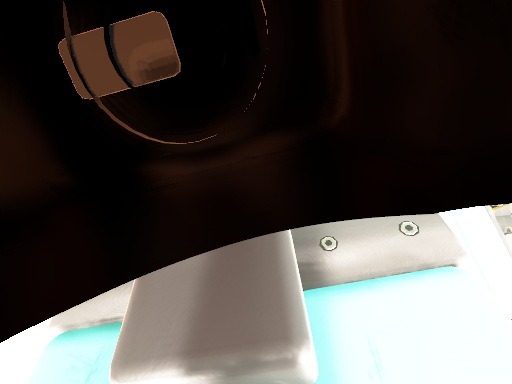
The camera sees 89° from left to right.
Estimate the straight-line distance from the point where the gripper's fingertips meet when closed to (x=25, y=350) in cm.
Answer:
248.0

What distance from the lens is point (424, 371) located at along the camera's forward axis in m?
0.047

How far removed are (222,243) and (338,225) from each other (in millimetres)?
59

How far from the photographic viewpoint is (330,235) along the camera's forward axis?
0.234 ft

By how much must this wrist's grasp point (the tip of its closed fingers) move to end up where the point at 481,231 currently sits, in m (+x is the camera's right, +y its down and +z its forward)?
(0.315, 0.085, 0.201)

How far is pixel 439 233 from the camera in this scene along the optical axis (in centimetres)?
6.5

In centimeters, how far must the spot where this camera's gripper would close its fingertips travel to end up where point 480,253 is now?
38.8

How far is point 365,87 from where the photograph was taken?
4.4 centimetres

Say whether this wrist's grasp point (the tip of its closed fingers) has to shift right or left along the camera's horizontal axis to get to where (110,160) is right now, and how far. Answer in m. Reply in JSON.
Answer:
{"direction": "left", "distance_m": 0.028}

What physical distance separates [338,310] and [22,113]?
0.079 m

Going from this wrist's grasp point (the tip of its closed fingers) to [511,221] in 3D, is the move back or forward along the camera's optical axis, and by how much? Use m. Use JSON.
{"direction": "forward", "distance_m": 4.788}

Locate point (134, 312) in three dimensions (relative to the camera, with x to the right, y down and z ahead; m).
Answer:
(-0.021, 0.021, 0.045)

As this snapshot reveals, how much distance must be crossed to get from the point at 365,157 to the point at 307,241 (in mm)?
43

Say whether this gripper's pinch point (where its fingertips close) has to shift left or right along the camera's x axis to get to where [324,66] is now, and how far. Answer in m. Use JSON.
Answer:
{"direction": "right", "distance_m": 0.020}

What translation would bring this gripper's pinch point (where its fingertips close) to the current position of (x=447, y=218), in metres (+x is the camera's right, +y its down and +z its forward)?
(0.284, 0.069, 0.222)

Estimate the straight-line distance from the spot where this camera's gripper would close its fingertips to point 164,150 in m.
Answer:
0.099

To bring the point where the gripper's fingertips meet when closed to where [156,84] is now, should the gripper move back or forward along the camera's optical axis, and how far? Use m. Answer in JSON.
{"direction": "back", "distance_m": 0.099}

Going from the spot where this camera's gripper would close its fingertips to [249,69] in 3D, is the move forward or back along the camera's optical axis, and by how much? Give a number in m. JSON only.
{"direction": "back", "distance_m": 0.101}

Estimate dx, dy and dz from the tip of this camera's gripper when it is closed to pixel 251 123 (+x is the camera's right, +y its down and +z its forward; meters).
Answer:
(0.005, 0.015, -0.098)

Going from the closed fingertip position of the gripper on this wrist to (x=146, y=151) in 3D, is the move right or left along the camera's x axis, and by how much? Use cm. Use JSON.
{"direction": "left", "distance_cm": 1.9}
